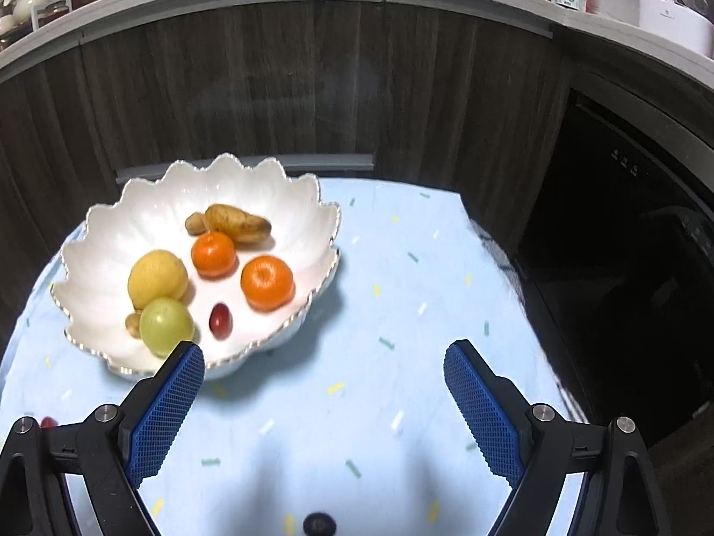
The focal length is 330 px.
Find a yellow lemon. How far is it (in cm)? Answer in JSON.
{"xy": [157, 281], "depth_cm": 25.9}
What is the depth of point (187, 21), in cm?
44.5
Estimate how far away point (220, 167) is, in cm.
38.3
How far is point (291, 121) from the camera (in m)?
0.594
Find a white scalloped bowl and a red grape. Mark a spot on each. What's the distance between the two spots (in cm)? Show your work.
White scalloped bowl: pixel (103, 247), depth ≈ 30.9 cm
Red grape: pixel (219, 321), depth ≈ 26.7 cm
Difference across the image ≈ 16.8 cm
Depth difference = 30.9 − 26.7 = 4.2 cm
Straight-line distance = √(difference across the image² + depth difference²) = √(16.8² + 4.2²) = 17.3 cm
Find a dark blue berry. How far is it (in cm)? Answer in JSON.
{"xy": [318, 526], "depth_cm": 15.5}
